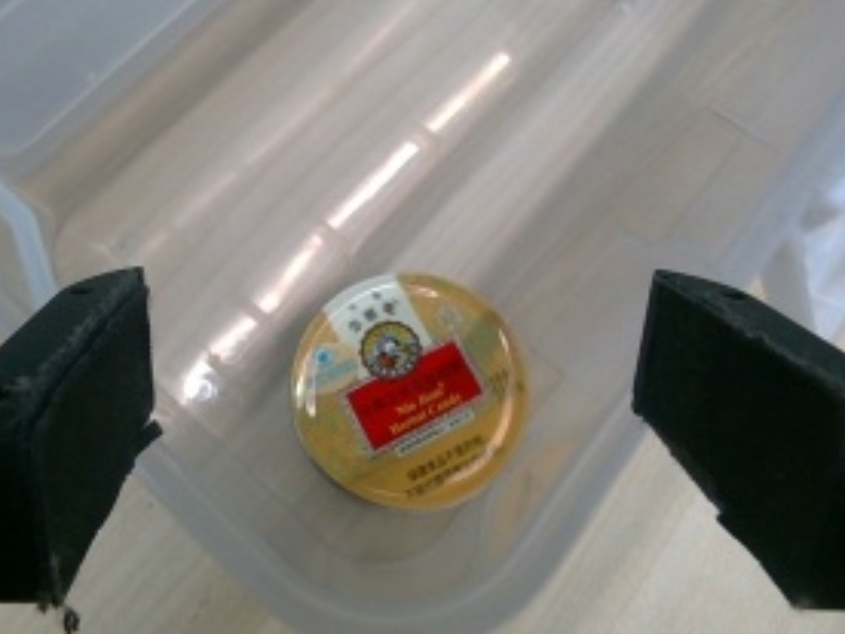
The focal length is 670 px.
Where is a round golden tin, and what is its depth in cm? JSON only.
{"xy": [411, 390], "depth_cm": 19.5}
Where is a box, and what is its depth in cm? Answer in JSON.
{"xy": [668, 96], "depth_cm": 25.9}
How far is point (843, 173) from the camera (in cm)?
13.7
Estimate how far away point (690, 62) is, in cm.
26.5
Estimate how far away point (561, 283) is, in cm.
23.3
